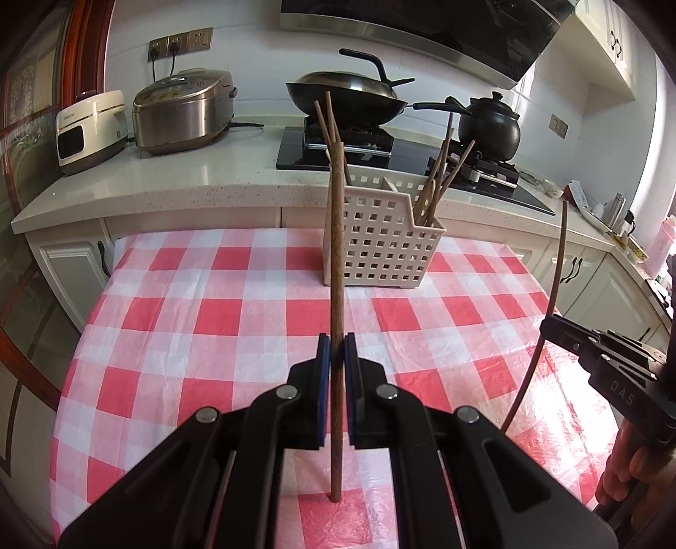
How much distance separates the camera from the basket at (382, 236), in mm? 308
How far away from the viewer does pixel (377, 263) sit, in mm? 337
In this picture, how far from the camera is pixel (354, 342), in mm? 113
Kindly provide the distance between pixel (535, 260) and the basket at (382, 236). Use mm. 645
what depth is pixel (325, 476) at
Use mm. 179
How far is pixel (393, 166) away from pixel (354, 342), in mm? 502
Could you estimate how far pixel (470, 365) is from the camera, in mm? 284
